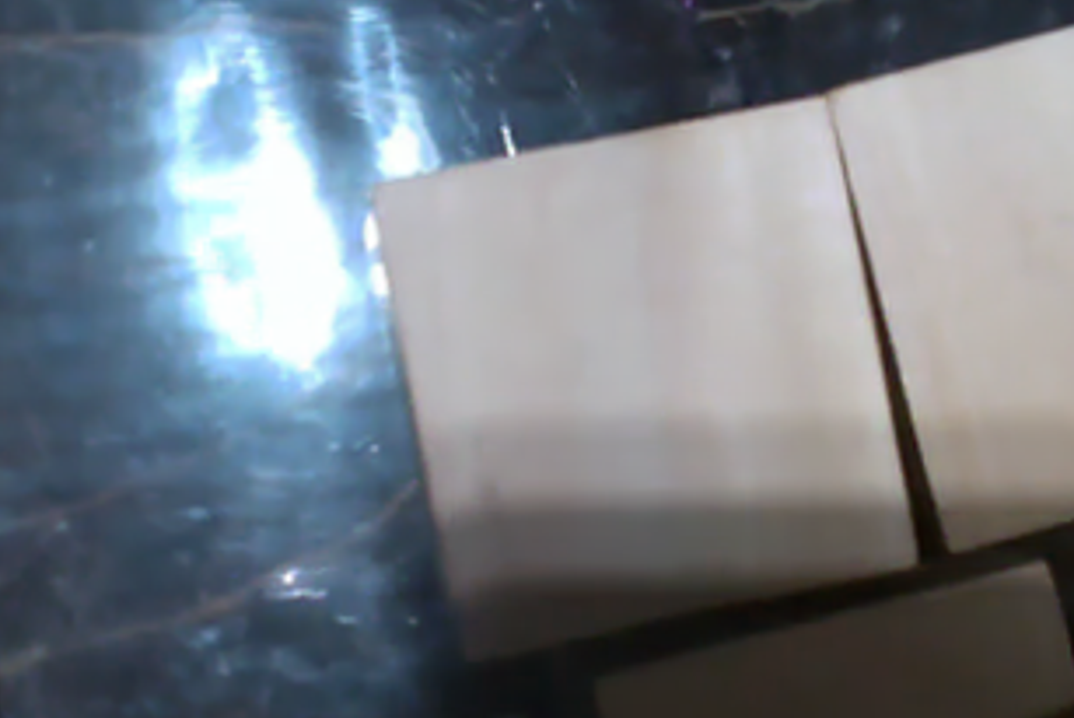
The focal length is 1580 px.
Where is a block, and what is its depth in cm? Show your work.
Location: (624, 274)
Edges: (594, 144), (692, 606)
Size in pixels = √((692 - 594)² + (606 - 144)²) = 472 px
Physical size ≈ 5.8 cm
Distance from the camera = focal length × physical size / size in pixels = 1580 × 5.8 / 472 = 19.4 cm
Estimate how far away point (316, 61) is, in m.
0.249
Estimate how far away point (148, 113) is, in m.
0.246
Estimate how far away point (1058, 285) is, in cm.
20.0
